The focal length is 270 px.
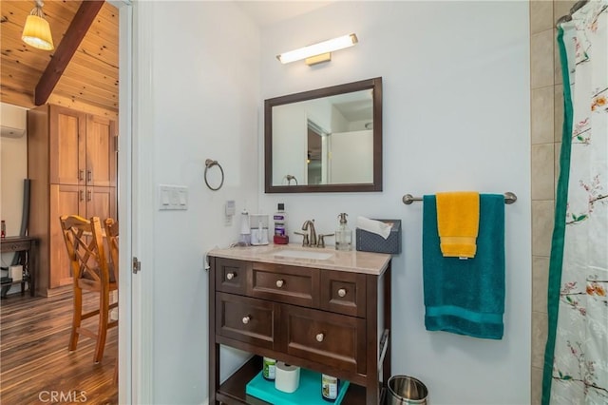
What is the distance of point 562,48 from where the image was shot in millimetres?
1124

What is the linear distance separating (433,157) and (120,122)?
1554 millimetres

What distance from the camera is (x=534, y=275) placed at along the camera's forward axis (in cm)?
126

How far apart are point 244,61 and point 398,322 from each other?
1.91m

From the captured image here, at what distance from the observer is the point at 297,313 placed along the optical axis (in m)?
1.21

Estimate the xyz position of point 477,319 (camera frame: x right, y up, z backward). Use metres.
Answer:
(0.81, -0.55, -1.24)

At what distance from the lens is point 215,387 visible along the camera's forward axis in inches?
55.0

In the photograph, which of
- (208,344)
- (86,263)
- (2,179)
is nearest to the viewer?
(208,344)

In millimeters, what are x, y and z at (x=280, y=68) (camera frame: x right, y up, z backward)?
(-165, 946, -1879)

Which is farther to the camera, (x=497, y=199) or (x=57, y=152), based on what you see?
(x=57, y=152)

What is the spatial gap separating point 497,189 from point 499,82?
537 millimetres

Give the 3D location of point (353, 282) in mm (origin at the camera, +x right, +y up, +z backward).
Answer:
(211, -339, -1120)

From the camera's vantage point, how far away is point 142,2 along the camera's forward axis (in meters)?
1.15

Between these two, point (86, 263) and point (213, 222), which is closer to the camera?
point (213, 222)

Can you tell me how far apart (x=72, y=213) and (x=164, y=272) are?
314 centimetres

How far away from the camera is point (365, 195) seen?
1.60 m

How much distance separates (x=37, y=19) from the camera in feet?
6.64

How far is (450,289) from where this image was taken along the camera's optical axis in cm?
131

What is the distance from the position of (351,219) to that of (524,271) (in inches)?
34.6

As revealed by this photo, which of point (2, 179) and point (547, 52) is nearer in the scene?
point (547, 52)

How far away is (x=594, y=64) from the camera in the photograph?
36.5 inches

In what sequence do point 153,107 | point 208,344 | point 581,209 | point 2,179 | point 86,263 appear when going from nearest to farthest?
point 581,209 → point 153,107 → point 208,344 → point 86,263 → point 2,179

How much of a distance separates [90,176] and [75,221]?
2008 mm
